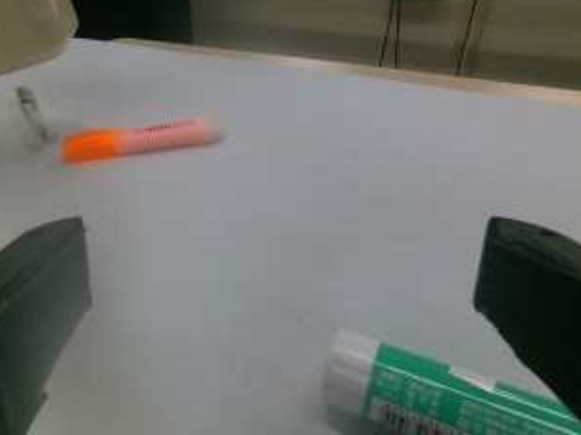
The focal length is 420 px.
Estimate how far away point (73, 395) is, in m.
0.155
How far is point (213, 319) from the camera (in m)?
0.182
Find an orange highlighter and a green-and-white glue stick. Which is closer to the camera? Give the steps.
Orange highlighter: pixel (100, 142), depth ≈ 30.7 cm
Green-and-white glue stick: pixel (424, 399), depth ≈ 12.3 cm
Depths: 12.3 < 30.7
Answer: green-and-white glue stick
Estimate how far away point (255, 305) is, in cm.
18.7
